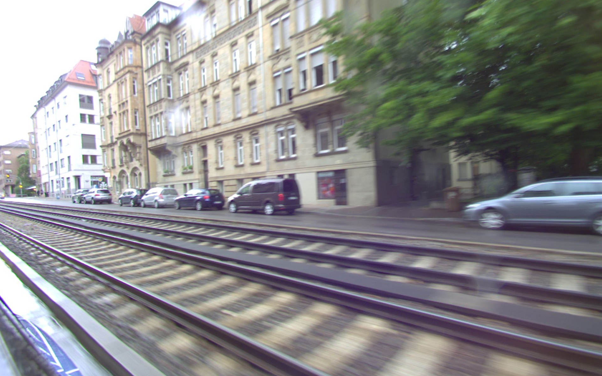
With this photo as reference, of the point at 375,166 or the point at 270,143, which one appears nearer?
the point at 375,166

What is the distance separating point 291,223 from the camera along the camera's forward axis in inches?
465

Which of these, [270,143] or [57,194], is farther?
[57,194]

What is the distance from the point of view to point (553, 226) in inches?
338

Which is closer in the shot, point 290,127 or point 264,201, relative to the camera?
point 264,201

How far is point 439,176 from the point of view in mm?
25097

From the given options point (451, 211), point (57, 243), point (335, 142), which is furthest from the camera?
point (335, 142)

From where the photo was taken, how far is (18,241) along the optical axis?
32.3 ft

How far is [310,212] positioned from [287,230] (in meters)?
7.14

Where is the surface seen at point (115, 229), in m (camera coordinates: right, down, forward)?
(-7.30, 1.58, 12.30)

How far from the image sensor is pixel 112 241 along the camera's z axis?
901 centimetres

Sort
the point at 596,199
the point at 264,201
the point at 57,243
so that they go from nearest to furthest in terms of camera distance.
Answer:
the point at 596,199, the point at 57,243, the point at 264,201

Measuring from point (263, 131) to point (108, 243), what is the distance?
49.7 feet

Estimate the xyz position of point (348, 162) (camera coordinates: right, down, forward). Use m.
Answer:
(2.73, -1.41, 18.15)

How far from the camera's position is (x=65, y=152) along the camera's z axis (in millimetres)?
56481

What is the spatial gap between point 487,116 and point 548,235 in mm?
3492

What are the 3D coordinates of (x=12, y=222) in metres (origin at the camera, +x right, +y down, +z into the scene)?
(-16.19, 1.89, 17.46)

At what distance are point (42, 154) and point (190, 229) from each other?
265 feet

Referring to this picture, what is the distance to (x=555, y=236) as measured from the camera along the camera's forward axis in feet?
27.5

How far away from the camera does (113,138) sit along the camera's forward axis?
41.3 metres

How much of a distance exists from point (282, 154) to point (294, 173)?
8.55 ft

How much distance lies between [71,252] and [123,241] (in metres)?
1.32

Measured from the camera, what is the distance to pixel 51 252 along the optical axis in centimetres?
754
